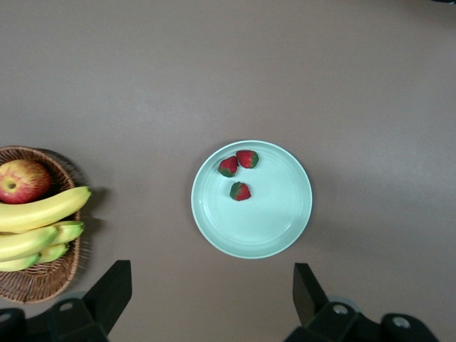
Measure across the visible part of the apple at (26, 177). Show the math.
Physical size ≈ 6.8 cm
Edges: (26, 159), (26, 202)
Apparent size = 202 - 159 = 43 px
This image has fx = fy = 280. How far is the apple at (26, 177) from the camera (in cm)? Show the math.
Distance from the camera = focal length * physical size / apparent size = 280 * 6.8 / 43 = 44.3 cm
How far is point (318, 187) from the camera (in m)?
0.472
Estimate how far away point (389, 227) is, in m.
0.474
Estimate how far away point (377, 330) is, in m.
0.099
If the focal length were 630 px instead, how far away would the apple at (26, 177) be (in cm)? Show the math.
Distance from the camera = focal length * physical size / apparent size = 630 * 6.8 / 43 = 99.6 cm
